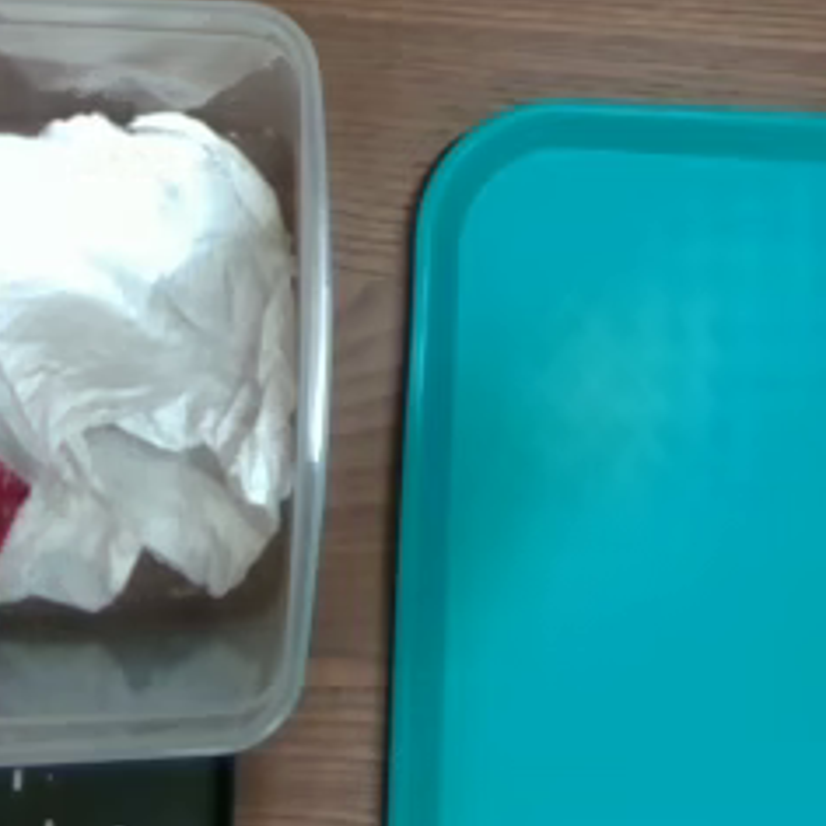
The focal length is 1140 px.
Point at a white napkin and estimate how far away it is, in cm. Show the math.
Location: (89, 285)
Edge pixels: (35, 138), (35, 596)
Span in the image = 596 - 138 = 458 px
True span ≈ 13.9 cm
Distance = focal length * true span / span in the image = 1140 * 13.9 / 458 = 34.6 cm
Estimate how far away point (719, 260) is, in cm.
39.6
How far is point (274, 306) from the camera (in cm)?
35.7
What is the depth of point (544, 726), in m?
0.368
